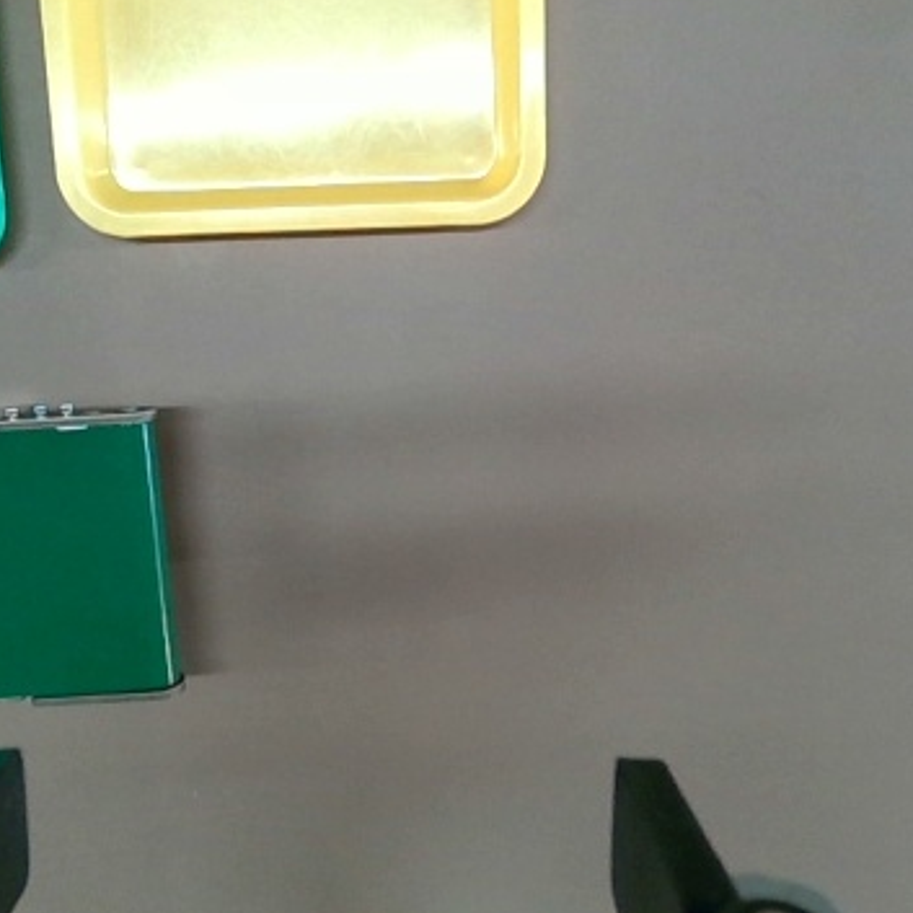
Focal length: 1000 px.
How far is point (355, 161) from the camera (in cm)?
56.5
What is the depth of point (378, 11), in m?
0.549
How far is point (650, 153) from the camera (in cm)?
56.5
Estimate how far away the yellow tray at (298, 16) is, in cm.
53.0
